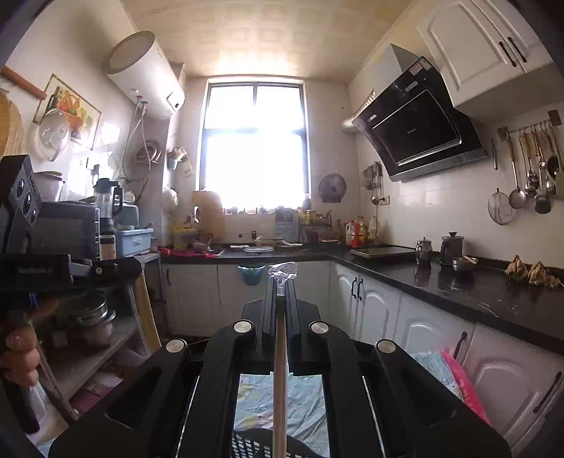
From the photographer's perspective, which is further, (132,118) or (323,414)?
(132,118)

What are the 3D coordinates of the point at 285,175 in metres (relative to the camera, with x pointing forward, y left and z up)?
(2.136, -0.055, 0.567)

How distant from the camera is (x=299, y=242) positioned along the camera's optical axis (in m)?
2.016

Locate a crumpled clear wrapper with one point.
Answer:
[283, 270]

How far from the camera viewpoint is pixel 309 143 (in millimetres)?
2122

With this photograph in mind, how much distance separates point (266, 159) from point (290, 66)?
3.763 ft

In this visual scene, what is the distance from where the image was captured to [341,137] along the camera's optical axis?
214.3 cm

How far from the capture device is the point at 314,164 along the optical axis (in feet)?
6.931

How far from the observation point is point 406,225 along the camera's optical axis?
1439mm

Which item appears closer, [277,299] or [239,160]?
[277,299]

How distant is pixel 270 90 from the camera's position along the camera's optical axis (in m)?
2.185

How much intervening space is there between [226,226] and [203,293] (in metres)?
0.765

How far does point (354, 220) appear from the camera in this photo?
192.1cm

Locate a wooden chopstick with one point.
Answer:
(280, 388)

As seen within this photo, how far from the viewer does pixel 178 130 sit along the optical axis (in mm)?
1864

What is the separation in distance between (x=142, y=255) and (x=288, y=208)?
1366mm

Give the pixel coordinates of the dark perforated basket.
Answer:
(254, 444)

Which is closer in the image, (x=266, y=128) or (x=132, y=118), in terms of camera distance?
(x=132, y=118)

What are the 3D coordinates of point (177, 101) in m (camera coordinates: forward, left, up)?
(1.487, 0.893, 1.133)

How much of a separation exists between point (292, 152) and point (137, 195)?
1559 mm
